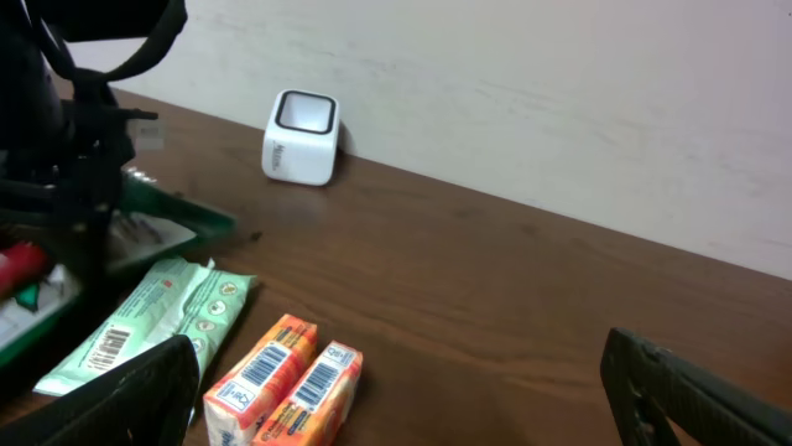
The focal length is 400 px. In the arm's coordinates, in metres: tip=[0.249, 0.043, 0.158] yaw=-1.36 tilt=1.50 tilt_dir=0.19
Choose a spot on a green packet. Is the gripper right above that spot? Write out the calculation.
Green packet: at (186, 301)
Where the gripper would land: below the picture
Offset right in the picture ≈ -0.123 m
Offset up in the picture ≈ 0.154 m
Picture right, in the arm's axes = (cos(yaw), sin(yaw)) = (cos(-1.36), sin(-1.36)) = (0.209, -0.978)
Picture up, in the arm's axes = (-sin(yaw), cos(yaw)) = (0.978, 0.209)
Move = offset right × picture right + offset up × picture up = -0.123 × (0.209, -0.978) + 0.154 × (0.978, 0.209) = (0.125, 0.152) m
Target = tip + move = (0.249, 0.043) + (0.125, 0.152) = (0.374, 0.195) m
Length of the move = √(0.125² + 0.152²) = 0.197 m
Lined up (within 0.02 m)? 0.197 ≥ 0.02, so no
